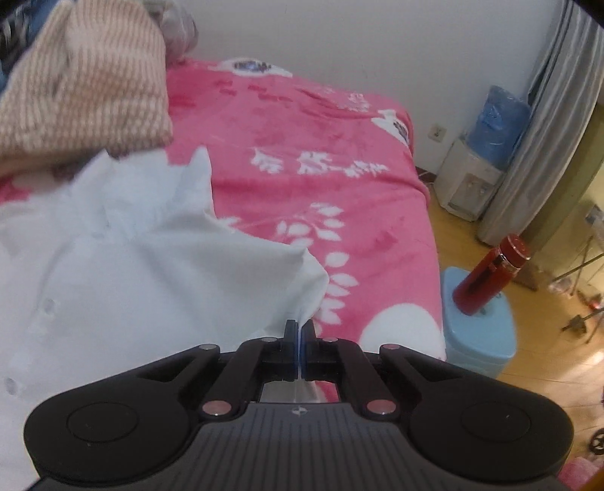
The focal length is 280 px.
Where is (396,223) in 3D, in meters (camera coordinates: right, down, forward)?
(0.099, -0.036, 0.276)

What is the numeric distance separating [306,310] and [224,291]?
0.178ft

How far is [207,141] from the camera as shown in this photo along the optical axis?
0.32 m

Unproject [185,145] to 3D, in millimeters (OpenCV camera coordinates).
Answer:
(-140, -137, 304)

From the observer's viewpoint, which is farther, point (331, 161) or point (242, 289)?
point (331, 161)

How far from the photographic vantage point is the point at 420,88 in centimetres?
114.7

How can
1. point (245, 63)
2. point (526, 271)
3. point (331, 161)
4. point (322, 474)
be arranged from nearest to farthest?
point (322, 474), point (331, 161), point (245, 63), point (526, 271)

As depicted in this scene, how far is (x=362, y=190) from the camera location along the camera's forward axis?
0.30 meters

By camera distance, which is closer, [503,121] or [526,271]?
[503,121]

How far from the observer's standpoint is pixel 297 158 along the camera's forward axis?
0.31 metres

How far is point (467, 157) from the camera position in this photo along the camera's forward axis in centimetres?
116.1

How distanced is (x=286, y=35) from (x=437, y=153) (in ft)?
3.38

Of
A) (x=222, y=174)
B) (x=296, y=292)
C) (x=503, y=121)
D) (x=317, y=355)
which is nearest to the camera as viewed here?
(x=317, y=355)

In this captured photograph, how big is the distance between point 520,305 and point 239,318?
134.3cm

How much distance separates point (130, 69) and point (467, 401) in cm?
42.1

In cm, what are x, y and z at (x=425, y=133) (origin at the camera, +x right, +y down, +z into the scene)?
(67.9, -67.8, 132.3)

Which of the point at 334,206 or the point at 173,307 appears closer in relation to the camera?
the point at 173,307

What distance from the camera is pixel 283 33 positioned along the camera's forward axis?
106.6 cm

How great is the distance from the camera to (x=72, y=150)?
226 mm

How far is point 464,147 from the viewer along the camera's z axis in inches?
47.02

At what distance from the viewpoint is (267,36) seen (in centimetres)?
108.5

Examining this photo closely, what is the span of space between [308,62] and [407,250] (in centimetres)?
133.2

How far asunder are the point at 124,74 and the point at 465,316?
2.400 feet
